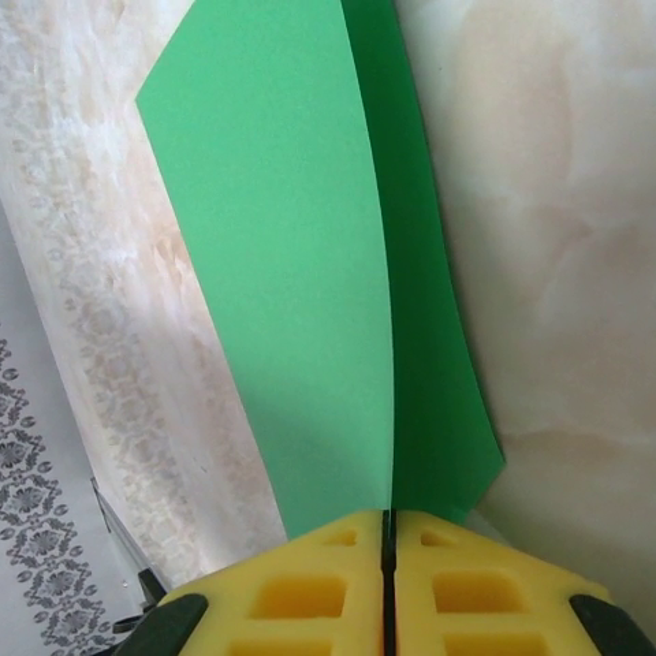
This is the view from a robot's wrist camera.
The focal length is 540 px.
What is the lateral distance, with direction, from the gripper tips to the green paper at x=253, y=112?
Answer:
left: 2.7 centimetres
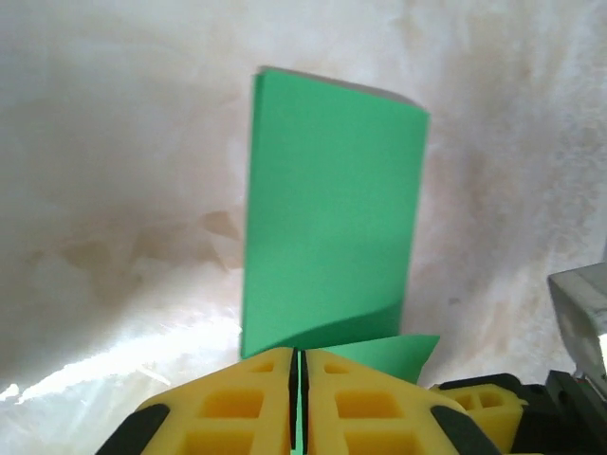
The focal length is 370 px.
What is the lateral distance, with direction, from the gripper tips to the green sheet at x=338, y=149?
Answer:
right: 1.4 centimetres
